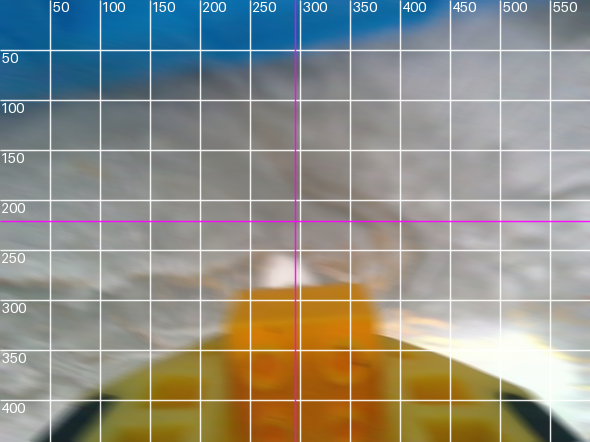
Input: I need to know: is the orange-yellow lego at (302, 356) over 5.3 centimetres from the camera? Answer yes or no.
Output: Yes
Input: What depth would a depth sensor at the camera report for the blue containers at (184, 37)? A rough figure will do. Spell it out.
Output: Ten centimetres
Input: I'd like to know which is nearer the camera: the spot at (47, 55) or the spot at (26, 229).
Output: The spot at (47, 55)
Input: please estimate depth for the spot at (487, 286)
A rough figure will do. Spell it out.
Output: Fifteen centimetres
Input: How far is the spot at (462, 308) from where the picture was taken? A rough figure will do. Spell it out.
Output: Fifteen centimetres
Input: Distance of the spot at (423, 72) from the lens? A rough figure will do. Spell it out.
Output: Fourteen centimetres
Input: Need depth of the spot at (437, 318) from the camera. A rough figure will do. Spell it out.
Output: Fifteen centimetres
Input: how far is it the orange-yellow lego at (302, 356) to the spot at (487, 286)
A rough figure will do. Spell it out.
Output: Eleven centimetres
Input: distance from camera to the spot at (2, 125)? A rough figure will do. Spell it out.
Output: Fifteen centimetres
